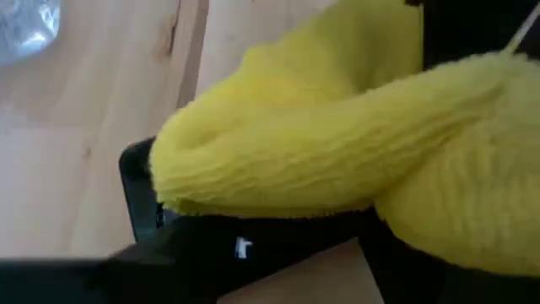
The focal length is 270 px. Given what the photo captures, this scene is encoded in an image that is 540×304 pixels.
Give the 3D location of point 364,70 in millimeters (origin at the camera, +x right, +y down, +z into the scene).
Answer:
(27, -25, 80)

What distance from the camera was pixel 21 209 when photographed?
10.9cm

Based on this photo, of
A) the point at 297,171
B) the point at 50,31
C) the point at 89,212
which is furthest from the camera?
the point at 50,31

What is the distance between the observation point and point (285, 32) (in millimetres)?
139

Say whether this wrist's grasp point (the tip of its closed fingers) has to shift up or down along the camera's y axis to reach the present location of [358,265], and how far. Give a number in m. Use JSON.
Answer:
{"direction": "down", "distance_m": 0.022}

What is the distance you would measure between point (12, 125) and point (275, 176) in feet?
0.436

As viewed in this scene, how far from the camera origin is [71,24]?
0.459ft

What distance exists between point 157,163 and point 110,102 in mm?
77

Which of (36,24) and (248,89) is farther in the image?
(36,24)

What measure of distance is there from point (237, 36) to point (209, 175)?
9.8 cm

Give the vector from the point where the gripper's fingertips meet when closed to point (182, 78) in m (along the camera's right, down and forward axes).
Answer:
(-0.053, -0.056, 0.020)

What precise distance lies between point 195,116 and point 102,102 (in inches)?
3.16

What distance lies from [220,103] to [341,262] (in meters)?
0.072

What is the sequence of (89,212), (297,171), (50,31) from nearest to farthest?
(297,171) < (89,212) < (50,31)

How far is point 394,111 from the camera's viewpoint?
0.179ft

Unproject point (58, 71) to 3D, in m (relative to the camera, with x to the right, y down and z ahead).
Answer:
(-0.103, -0.040, 0.131)

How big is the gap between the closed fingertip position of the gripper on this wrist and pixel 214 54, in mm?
83

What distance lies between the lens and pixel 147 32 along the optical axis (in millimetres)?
139

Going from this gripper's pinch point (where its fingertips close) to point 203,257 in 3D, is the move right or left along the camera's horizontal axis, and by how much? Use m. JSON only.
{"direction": "left", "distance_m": 0.027}

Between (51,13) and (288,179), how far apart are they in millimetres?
163

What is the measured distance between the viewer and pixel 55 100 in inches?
4.94

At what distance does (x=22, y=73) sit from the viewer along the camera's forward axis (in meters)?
0.130

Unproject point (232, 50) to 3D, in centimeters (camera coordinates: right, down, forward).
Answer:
(-2.0, -5.2, 13.5)

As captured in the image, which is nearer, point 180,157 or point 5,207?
point 180,157

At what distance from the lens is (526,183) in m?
0.048

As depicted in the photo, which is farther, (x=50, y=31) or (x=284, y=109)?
(x=50, y=31)

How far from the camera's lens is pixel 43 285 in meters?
0.035
